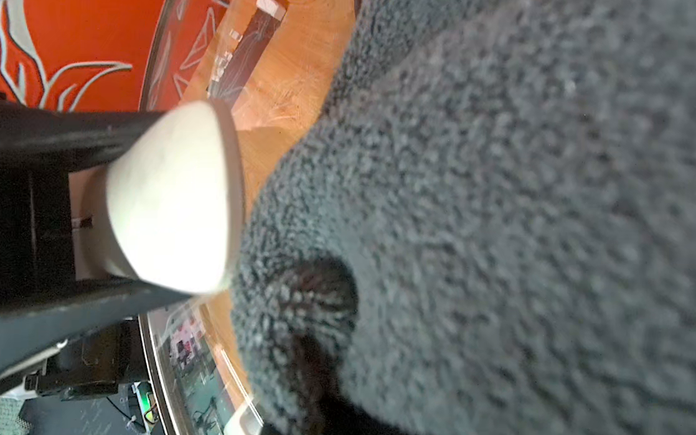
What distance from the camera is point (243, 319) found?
0.283 ft

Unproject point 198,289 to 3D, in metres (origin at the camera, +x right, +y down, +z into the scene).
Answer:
(-0.035, 0.015, 0.096)

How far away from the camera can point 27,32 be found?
486mm

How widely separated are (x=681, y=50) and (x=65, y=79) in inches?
27.10

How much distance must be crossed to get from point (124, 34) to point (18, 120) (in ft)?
1.81

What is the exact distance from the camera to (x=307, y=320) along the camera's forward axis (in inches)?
3.25

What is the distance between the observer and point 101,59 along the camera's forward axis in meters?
0.56

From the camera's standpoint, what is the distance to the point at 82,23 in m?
0.52

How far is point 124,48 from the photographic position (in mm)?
572

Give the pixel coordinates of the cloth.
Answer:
(627,180)

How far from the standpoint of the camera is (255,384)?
0.277 feet

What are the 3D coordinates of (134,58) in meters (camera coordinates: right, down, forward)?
(-0.329, -0.227, 0.590)

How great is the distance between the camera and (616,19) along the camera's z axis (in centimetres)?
5.4
